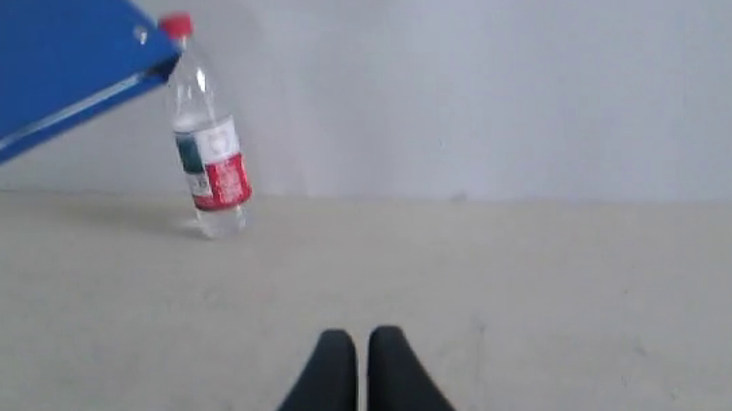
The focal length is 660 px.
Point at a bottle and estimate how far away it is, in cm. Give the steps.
Position in the image: (205, 134)
Endpoints: (175, 13), (230, 233)
Apparent span = sqrt((230 - 175)**2 + (233 - 13)**2) = 227 px
True span ~ 23.9 cm
Distance from the camera = focal length * true span / apparent span = 660 * 23.9 / 227 = 69.5 cm
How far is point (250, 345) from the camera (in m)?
0.545
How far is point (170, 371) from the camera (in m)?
0.532
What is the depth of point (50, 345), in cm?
59.7
